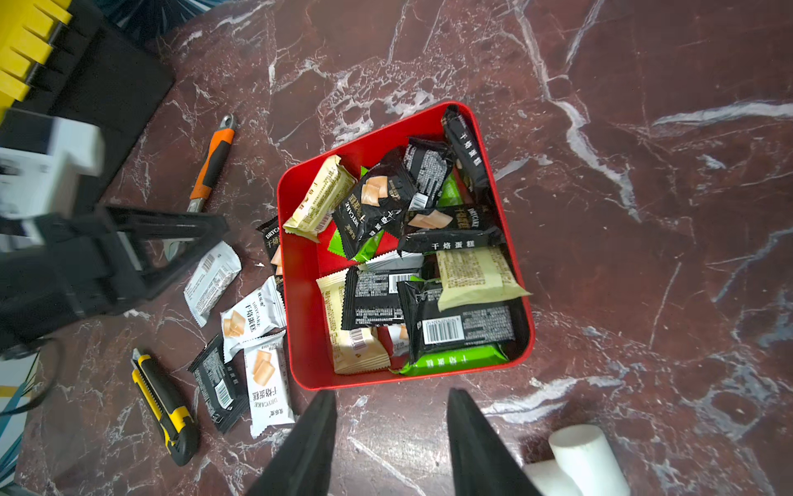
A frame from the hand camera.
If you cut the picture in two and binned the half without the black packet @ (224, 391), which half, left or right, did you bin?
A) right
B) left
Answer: A
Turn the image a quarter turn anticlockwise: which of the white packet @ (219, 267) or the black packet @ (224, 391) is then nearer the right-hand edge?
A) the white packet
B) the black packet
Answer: B
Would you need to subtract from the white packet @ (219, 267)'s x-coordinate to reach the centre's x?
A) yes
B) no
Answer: B
